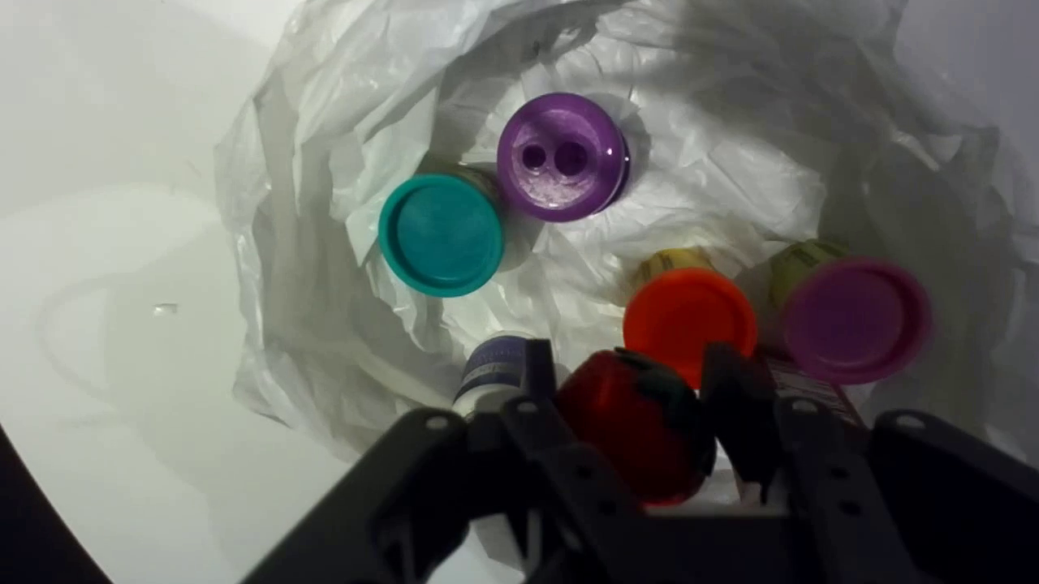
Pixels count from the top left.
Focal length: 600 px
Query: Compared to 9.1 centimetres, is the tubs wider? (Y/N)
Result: N
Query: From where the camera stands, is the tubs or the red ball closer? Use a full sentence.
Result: Of the red ball and the tubs, the one nearer the lens is the red ball.
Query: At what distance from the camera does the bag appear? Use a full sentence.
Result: The camera is separated from the bag by 24.9 centimetres.
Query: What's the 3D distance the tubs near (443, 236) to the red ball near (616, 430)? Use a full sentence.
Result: The distance separating the tubs and the red ball is roughly 12.3 centimetres.
